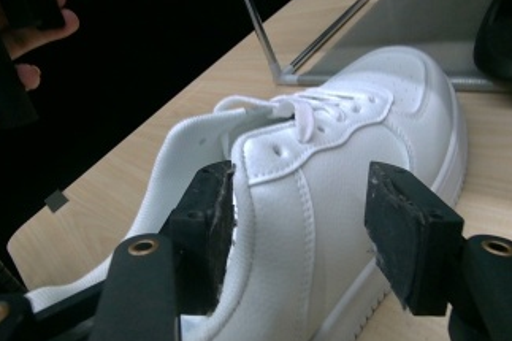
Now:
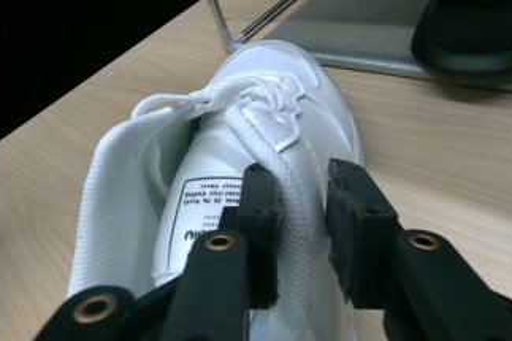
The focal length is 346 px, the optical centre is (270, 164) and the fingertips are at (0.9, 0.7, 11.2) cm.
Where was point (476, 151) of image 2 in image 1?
out of view
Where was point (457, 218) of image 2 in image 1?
out of view
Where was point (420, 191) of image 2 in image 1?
[511, 207]
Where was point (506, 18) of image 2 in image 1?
out of view
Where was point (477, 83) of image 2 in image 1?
out of view
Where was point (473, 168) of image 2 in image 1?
out of view
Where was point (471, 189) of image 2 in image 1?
out of view
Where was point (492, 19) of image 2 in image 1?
out of view
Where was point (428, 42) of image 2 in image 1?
[494, 53]
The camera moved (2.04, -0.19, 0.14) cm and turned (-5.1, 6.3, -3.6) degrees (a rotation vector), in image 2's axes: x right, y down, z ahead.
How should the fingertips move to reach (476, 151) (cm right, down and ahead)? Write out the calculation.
In image 1: out of view, so can't triangulate
Estimated depth ≈ 20.3 cm
Right of the camera = (x - centre x) * depth / focal length = (476 - 270) * 20.3 / 346 = 12.1 cm
Down from the camera = (y - centre y) * depth / focal length = (151 - 164) * 20.3 / 346 = -0.8 cm
Offset = (right, down, depth) - fingertips = (12.1, -0.8, 20.3) - (0.9, 0.7, 11.2) = (11.2, -1.5, 9.1) cm
If I closed now, would that point be between the fingertips? no
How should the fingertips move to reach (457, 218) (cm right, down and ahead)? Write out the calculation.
In image 1: out of view, so can't triangulate
Estimated depth ≈ 17.8 cm
Right of the camera = (x - centre x) * depth / focal length = (457 - 270) * 17.8 / 346 = 9.6 cm
Down from the camera = (y - centre y) * depth / focal length = (218 - 164) * 17.8 / 346 = 2.8 cm
Offset = (right, down, depth) - fingertips = (9.6, 2.8, 17.8) - (0.9, 0.7, 11.2) = (8.7, 2.1, 6.6) cm
If I closed now, would that point be between the fingertips? no
